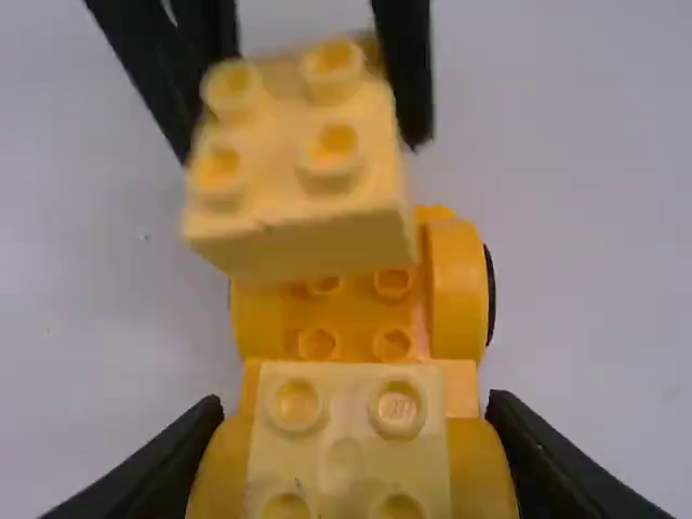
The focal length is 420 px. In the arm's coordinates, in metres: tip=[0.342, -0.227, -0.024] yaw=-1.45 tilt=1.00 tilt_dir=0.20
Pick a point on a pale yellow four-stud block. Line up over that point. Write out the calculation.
Pale yellow four-stud block: at (346, 443)
Where the gripper would land: (357, 416)
Offset right in the image ~ 0.001 m
Offset up in the image ~ -0.008 m
Image right, in the arm's axes = (cos(yaw), sin(yaw)) = (cos(-1.45), sin(-1.45)) = (0.121, -0.993)
Image up, in the arm's axes = (-sin(yaw), cos(yaw)) = (0.993, 0.121)
Move = offset right * image right + offset up * image up = 0.001 * (0.121, -0.993) + (-0.008) * (0.993, 0.121) = (-0.008, -0.002) m
Target = tip + move = (0.342, -0.227) + (-0.008, -0.002) = (0.334, -0.229) m
Length of the move = sqrt((-0.008)**2 + (-0.002)**2) = 0.008 m
Lined up already (within 0.02 m)? 0.008 < 0.02, so yes
